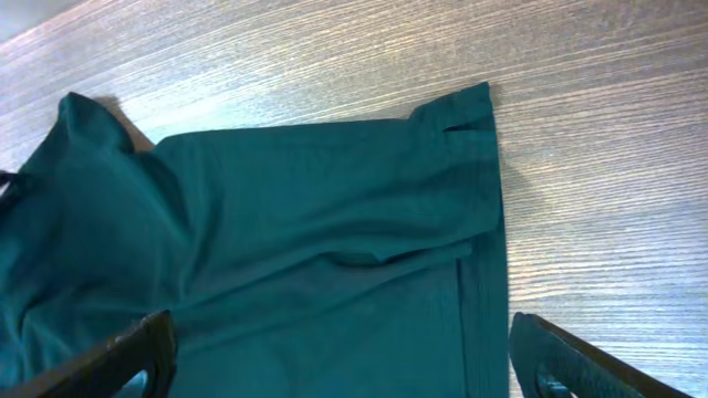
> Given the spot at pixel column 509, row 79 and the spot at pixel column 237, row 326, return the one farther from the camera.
spot at pixel column 237, row 326
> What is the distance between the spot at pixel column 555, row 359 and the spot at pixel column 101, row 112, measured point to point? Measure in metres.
0.457
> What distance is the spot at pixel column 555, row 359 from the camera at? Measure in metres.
0.076
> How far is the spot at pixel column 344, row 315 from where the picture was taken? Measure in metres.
0.296
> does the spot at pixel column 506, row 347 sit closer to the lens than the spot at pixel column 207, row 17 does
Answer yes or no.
Yes
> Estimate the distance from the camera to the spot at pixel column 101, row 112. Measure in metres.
0.383
